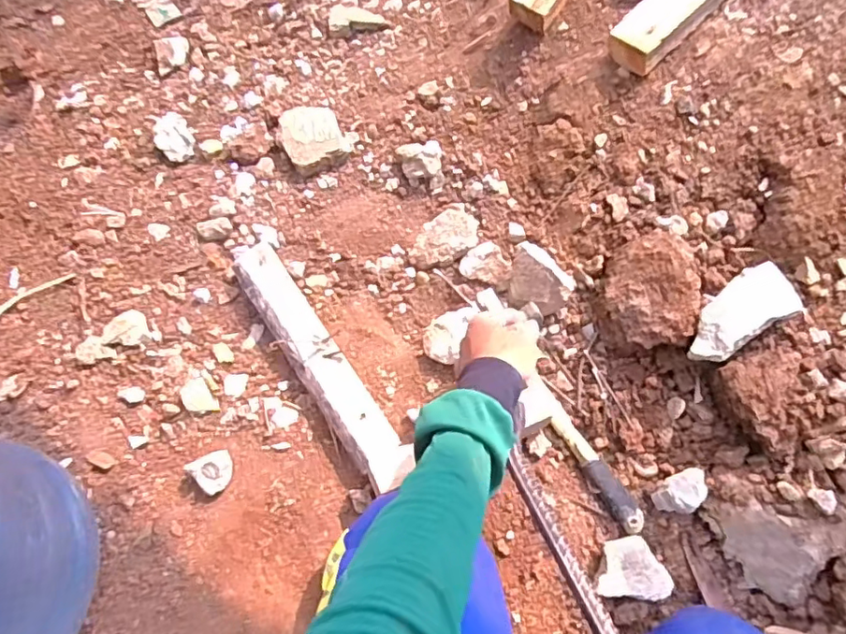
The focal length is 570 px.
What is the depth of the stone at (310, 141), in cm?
78.0
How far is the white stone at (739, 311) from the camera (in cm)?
63.4
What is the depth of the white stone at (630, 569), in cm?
64.4
